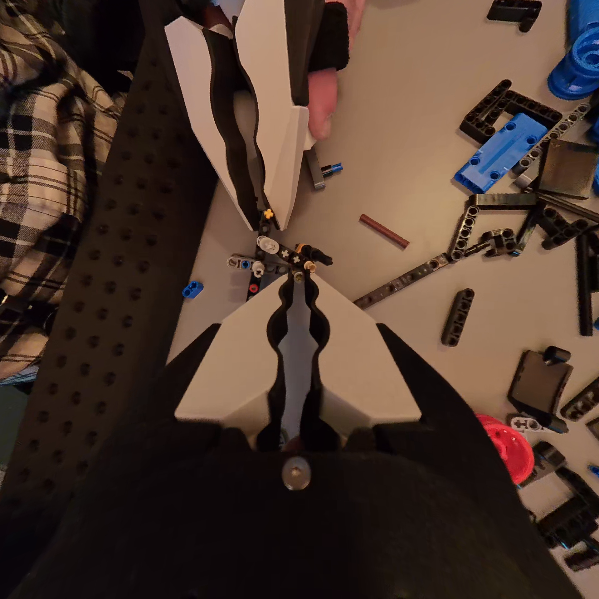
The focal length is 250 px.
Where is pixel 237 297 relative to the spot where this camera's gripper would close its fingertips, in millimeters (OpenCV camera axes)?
(-49, 13, 45)

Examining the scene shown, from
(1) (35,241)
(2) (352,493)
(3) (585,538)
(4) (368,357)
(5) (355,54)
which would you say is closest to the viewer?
(2) (352,493)

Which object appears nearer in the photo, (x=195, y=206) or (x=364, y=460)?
(x=364, y=460)

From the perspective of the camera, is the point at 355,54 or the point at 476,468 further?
the point at 355,54

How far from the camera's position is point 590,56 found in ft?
0.53

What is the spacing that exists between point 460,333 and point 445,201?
93mm

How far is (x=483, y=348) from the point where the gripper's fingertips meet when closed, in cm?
12.7

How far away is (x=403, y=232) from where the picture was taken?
181 millimetres

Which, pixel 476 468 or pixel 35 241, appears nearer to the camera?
pixel 476 468

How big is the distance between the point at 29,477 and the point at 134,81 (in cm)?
32.5

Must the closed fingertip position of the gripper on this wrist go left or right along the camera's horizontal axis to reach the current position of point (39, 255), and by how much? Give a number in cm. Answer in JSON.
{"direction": "left", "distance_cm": 19.6}

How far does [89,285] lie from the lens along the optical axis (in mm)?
198

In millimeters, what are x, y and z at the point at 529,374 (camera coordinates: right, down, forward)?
(140, 45, 152)

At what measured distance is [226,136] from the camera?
13.6 cm

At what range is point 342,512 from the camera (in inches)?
1.74

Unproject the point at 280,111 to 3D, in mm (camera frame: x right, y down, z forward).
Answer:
(-9, -88, 118)

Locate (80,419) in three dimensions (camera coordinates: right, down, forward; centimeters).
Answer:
(-16.1, 8.8, 18.5)

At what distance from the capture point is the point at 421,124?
188mm

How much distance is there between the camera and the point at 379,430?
61mm

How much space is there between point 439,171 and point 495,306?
102mm

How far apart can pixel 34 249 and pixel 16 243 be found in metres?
0.01

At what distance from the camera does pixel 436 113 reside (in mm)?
187

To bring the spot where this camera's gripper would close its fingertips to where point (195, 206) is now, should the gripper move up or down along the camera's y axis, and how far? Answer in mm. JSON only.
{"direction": "up", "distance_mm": 60}

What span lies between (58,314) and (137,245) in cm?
8.6

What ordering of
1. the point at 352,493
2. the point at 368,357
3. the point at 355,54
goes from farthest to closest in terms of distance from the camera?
the point at 355,54
the point at 368,357
the point at 352,493

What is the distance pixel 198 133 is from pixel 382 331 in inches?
5.67

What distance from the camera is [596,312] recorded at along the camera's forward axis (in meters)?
0.15
